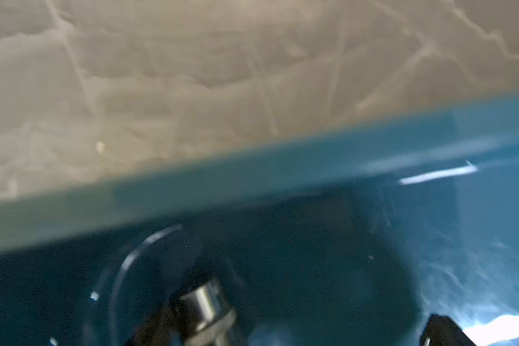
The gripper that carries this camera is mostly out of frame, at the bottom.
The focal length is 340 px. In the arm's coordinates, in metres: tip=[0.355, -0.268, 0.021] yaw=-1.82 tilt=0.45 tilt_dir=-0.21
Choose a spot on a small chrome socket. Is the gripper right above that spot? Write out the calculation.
Small chrome socket: pixel (211, 332)
Spot straight below the gripper: (294, 320)
Offset right in the image ≈ -0.024 m
Offset up in the image ≈ 0.001 m
Image right, in the arm's axes = (cos(yaw), sin(yaw)) = (cos(-1.82), sin(-1.82)) = (-0.247, -0.969)
Image up, in the arm's axes = (-sin(yaw), cos(yaw)) = (0.969, -0.247)
Move = offset right × image right + offset up × image up = -0.024 × (-0.247, -0.969) + 0.001 × (0.969, -0.247) = (0.007, 0.023) m
Target = tip + move = (0.355, -0.268) + (0.007, 0.023) = (0.362, -0.245) m
Length of the move = √(0.007² + 0.023²) = 0.024 m
Lined up (within 0.02 m)? 0.024 ≥ 0.02, so no
